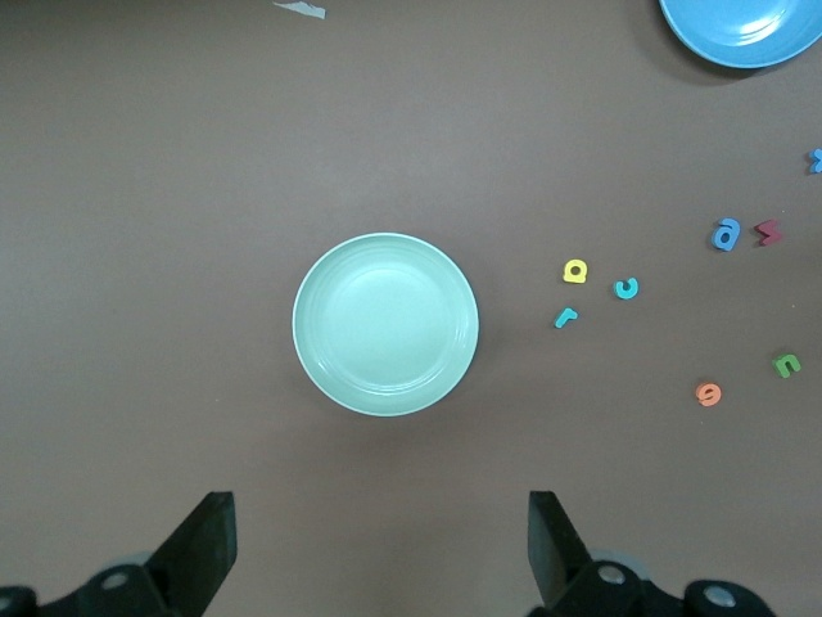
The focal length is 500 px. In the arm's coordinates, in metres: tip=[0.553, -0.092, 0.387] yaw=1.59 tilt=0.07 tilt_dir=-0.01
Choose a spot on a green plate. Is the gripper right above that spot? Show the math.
Green plate: at (387, 323)
Where the gripper would land: (406, 314)
Error right in the picture ~ -0.021 m
Error up in the picture ~ -0.010 m
Picture right, in the arm's axes = (cos(yaw), sin(yaw)) = (cos(1.59), sin(1.59)) = (-0.019, 1.000)
Picture up, in the arm's axes = (-sin(yaw), cos(yaw)) = (-1.000, -0.019)
Move = error right * picture right + error up * picture up = -0.021 * (-0.019, 1.000) + (-0.010) * (-1.000, -0.019) = (0.010, -0.021) m
Target = tip + move = (0.553, -0.092) + (0.010, -0.021) = (0.563, -0.113) m
Length of the move = sqrt(0.010**2 + (-0.021)**2) = 0.023 m
Lined up (within 0.02 m)? 0.023 >= 0.02, so no
